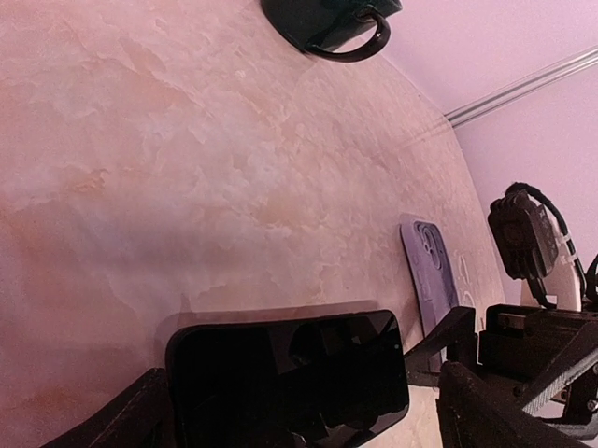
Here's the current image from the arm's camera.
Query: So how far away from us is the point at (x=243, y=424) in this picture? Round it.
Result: 11 centimetres.
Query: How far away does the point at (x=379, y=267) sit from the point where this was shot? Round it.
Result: 22 centimetres.
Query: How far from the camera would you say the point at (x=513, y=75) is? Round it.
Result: 57 centimetres.
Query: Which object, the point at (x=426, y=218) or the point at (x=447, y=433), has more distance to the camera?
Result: The point at (x=426, y=218).
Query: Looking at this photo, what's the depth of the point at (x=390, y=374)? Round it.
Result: 18 centimetres.
